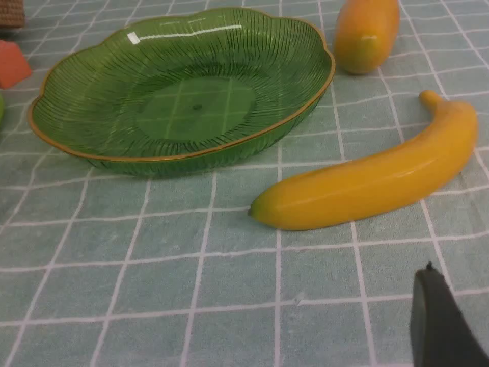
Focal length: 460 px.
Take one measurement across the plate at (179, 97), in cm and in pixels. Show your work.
Real size ≈ 23.9 cm
Edges: (28, 118), (334, 70)
Size in the image = √((334 - 28)² + (118 - 70)²) = 310 px
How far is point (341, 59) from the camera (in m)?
0.421
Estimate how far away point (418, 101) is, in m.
0.396
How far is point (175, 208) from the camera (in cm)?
32.2
